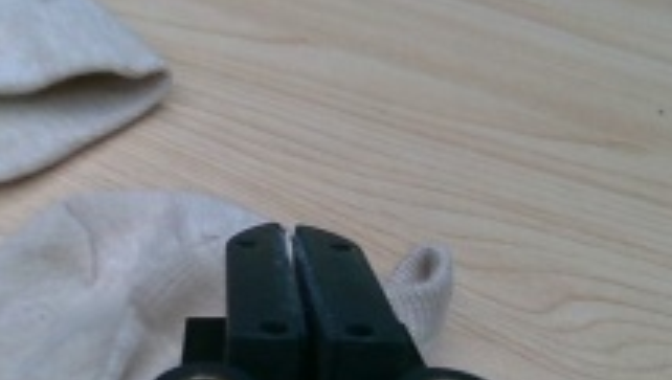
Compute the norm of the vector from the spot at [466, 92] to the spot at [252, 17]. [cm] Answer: 7.9
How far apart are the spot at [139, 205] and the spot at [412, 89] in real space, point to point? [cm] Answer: 10.5
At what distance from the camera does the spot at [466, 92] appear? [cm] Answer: 24.0
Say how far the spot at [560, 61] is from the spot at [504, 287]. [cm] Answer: 11.1
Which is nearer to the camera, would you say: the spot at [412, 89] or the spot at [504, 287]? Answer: spot at [504, 287]
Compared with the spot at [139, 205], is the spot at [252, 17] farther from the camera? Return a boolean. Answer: True
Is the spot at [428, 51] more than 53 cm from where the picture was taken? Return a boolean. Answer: False
